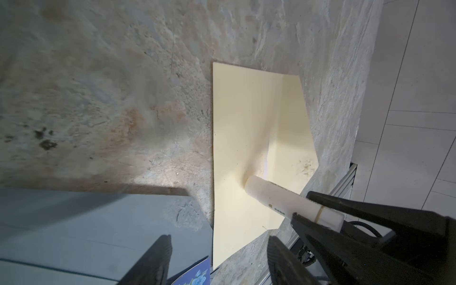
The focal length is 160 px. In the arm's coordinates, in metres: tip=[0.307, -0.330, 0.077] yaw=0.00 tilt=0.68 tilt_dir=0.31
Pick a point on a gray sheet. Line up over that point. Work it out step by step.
Gray sheet: at (73, 222)
Spot straight below the gripper: (176, 198)
Gap right in the picture: about -0.067 m
Gap up in the picture: about 0.006 m, after correcting for the viewing angle (in raw pixels, the point is below the landing spot)
Picture right, in the arm's axes = (cos(yaw), sin(yaw)) = (cos(0.00), sin(0.00)) = (1.000, 0.000)
Picture up, in the arm's axes = (-sin(yaw), cos(yaw)) = (0.000, 1.000)
Move = gap right * picture right + gap up * picture up = -0.067 * (1.000, 0.000) + 0.006 * (0.000, 1.000) = (-0.067, 0.006) m
New position = tip + move = (0.307, -0.330) + (-0.067, 0.006) = (0.240, -0.324) m
Length of the move = sqrt((-0.067)^2 + 0.006^2) = 0.067 m
Already lined up (within 0.02 m)? 0.067 >= 0.02, so no
